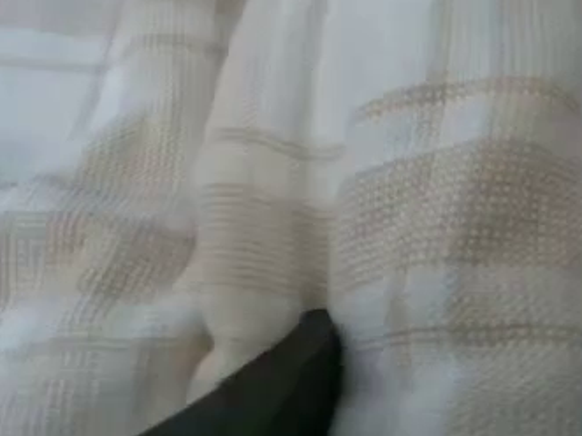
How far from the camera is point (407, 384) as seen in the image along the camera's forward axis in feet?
0.275

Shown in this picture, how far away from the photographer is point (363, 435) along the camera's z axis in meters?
0.085

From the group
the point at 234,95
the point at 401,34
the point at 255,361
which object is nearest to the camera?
the point at 255,361

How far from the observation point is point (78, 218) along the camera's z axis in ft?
0.422

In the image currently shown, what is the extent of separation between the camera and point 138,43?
150 mm

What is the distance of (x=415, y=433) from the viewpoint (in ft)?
0.260

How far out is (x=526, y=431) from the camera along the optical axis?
0.074 metres

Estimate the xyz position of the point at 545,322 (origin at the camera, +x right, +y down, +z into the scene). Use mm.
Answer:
(38, 16, 79)

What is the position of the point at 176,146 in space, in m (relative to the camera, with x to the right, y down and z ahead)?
(-0.025, -0.016, 0.136)

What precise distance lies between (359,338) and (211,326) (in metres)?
0.032

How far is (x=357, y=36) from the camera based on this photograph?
4.63 inches

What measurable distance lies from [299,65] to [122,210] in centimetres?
5.0

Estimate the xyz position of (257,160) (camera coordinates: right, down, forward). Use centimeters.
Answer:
(-0.6, -1.2, 12.1)

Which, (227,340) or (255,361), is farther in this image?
(227,340)

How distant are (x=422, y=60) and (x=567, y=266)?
0.044 m

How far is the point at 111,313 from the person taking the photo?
119 mm

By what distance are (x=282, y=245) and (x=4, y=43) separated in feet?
0.321

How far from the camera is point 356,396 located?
9.0cm

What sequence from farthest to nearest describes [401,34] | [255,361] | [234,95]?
[234,95] > [401,34] > [255,361]

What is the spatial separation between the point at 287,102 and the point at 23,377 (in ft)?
0.246

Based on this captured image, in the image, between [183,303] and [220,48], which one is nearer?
[183,303]

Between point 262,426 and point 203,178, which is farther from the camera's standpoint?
point 203,178

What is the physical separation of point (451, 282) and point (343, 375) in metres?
0.025
